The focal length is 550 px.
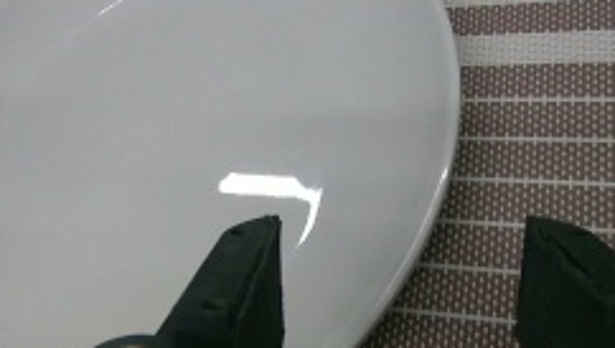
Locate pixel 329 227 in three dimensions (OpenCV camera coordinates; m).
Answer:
(0.006, 0.015, 0.154)

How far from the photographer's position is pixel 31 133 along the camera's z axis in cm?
21.6

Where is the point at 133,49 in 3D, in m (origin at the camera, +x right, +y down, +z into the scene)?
(-0.064, -0.046, 0.216)

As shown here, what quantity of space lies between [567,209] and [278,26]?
0.112 meters

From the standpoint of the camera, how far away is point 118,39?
0.222m

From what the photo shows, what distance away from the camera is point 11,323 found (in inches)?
6.89

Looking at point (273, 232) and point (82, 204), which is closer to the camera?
point (273, 232)

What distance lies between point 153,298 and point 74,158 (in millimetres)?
67

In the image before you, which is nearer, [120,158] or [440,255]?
[440,255]

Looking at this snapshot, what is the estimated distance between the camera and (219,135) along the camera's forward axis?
0.184m

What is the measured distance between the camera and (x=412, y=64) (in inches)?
6.25

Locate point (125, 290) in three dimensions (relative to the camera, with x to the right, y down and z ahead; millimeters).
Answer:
(-55, 36, 171)

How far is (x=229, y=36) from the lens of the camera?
0.201 m

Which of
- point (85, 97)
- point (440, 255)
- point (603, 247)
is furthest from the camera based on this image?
point (85, 97)

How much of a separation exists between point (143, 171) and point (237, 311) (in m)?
0.127

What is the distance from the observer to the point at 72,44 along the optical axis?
0.754ft

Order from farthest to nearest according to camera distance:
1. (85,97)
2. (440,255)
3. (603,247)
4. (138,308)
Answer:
(85,97) > (138,308) > (440,255) > (603,247)

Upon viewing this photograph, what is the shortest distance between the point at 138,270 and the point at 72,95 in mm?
82

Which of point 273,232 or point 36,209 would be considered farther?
point 36,209

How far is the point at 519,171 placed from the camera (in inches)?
5.71

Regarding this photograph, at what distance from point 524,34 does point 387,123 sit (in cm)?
4.9

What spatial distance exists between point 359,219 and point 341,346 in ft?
0.127

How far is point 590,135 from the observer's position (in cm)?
14.2
